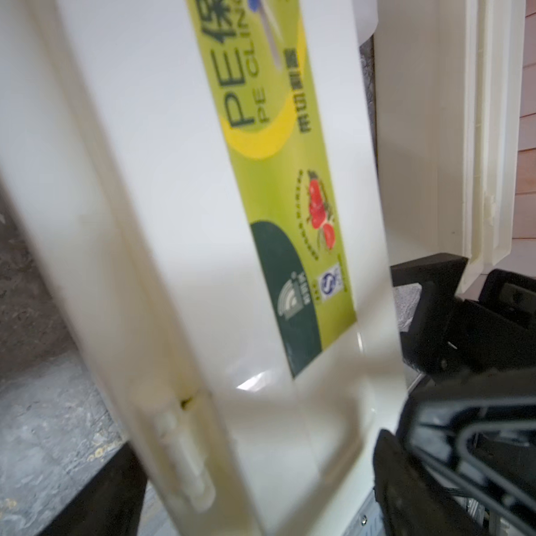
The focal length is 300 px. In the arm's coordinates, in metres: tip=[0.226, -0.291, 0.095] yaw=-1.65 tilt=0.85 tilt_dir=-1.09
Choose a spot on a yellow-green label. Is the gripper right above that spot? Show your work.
Yellow-green label: at (251, 41)
Spot straight below the gripper: (260, 444)
Offset right in the image ~ -0.022 m
Offset up in the image ~ 0.096 m
Image right, in the arm's axes = (cos(yaw), sin(yaw)) = (cos(-1.65), sin(-1.65)) = (-0.079, -0.997)
Image up, in the arm's axes = (-sin(yaw), cos(yaw)) = (0.997, -0.079)
Move = offset right * image right + offset up * image up = -0.022 * (-0.079, -0.997) + 0.096 * (0.997, -0.079) = (0.097, 0.014) m
Goal = tip + move = (0.226, -0.291) + (0.097, 0.014) = (0.323, -0.277) m
Distance to move = sqrt(0.097**2 + 0.014**2) = 0.098 m
Lined up (within 0.02 m)? 0.098 >= 0.02, so no
